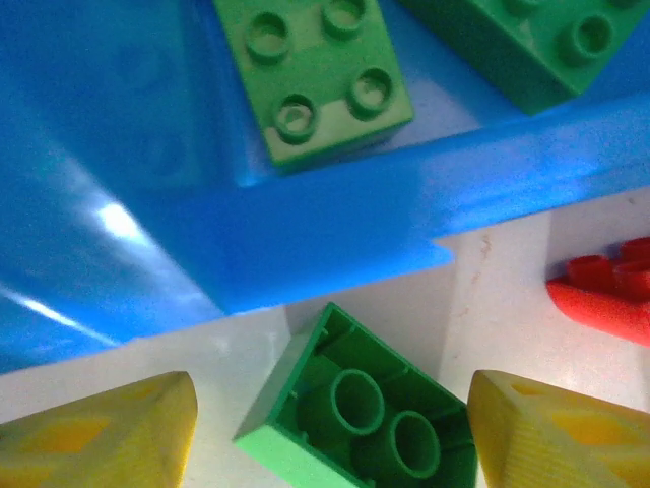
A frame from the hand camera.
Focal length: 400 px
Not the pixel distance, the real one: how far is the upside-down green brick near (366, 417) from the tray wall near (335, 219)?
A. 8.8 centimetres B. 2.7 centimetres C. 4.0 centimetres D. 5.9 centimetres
D
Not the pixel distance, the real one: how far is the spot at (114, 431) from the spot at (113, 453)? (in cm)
0.6 centimetres
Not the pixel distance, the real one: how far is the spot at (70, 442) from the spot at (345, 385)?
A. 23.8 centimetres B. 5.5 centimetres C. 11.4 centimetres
B
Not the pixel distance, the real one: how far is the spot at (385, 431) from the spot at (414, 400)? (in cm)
1.4 centimetres
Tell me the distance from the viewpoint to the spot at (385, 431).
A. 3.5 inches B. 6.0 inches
A
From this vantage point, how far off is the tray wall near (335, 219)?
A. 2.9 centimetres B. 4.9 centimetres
B
